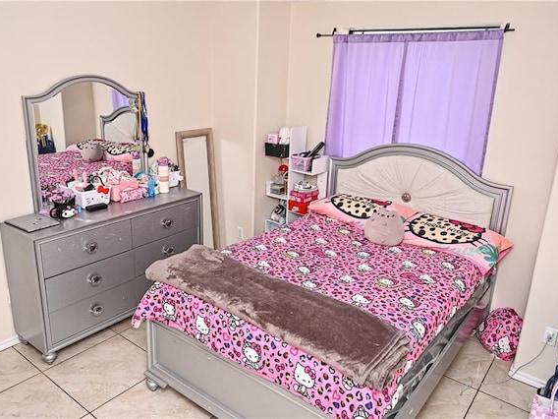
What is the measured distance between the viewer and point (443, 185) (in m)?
3.27

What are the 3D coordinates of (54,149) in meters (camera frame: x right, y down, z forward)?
(-1.45, -0.38, 2.92)

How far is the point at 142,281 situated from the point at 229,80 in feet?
5.95

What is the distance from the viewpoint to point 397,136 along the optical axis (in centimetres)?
351

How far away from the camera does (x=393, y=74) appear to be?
343cm

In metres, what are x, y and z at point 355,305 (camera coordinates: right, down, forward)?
(0.37, 0.46, 2.22)

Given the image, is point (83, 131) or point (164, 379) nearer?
point (164, 379)

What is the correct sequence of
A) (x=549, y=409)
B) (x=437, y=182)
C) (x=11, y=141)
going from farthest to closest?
(x=437, y=182), (x=11, y=141), (x=549, y=409)

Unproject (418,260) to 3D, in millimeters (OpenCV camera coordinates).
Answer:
(865, 313, 2842)

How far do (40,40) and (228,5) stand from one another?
1.55 m

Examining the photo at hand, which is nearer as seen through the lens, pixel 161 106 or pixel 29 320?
pixel 29 320

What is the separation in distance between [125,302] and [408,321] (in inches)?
75.7

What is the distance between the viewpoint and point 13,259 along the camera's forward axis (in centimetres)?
269

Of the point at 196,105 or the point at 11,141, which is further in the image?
the point at 196,105

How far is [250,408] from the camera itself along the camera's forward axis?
7.12 ft

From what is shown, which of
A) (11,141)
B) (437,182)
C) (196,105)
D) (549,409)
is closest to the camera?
(549,409)

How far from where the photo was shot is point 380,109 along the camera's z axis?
3.55 metres

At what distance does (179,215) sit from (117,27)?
4.54 feet

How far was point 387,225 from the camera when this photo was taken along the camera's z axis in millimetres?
3036

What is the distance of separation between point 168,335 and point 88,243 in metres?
0.81

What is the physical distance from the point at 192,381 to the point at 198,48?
2643 millimetres

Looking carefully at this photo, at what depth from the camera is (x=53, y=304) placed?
2670 millimetres

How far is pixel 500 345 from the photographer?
2993mm
